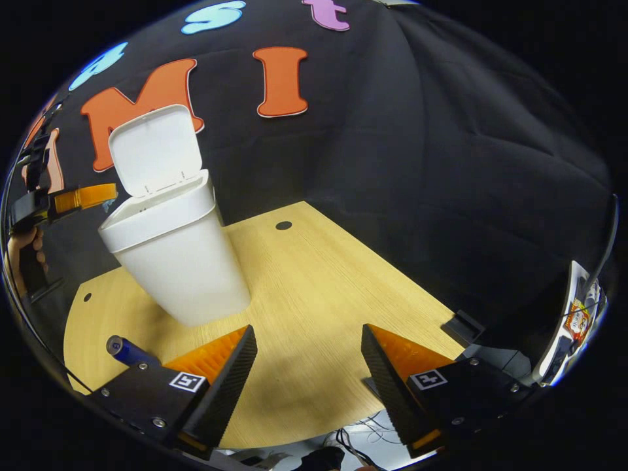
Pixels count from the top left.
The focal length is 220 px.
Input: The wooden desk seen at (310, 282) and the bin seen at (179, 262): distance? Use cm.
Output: Best guess: 26.1 cm.
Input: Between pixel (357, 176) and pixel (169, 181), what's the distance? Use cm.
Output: I get 57.5 cm.
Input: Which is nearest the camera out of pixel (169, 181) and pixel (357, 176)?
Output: Pixel (169, 181) is in front.
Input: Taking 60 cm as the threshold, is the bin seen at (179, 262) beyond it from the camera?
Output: no
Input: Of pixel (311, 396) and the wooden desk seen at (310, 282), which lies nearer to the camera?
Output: It looks like pixel (311, 396) is nearer.
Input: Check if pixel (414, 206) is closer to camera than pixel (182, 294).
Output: no
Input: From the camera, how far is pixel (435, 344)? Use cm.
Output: Maybe 25.4 cm.
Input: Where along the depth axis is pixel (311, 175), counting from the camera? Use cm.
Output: Roughly 68.2 cm.
